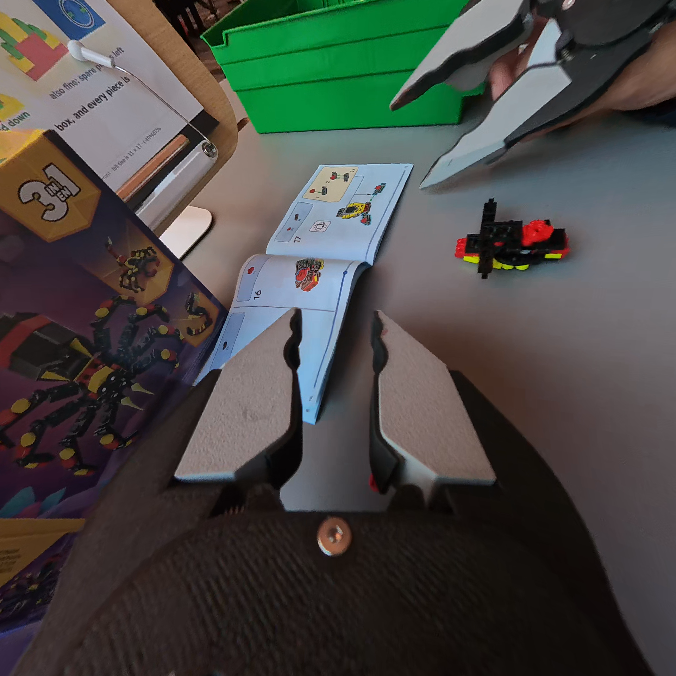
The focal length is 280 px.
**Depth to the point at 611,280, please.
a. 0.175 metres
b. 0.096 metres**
a. 0.175 metres

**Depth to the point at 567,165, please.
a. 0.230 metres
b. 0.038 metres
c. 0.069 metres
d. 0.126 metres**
a. 0.230 metres

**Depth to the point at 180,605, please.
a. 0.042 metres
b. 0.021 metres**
a. 0.042 metres

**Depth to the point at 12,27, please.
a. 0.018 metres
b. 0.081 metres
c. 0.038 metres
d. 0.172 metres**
d. 0.172 metres

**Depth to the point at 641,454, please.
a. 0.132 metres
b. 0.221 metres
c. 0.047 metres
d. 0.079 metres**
a. 0.132 metres

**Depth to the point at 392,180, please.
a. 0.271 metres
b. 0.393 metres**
a. 0.271 metres

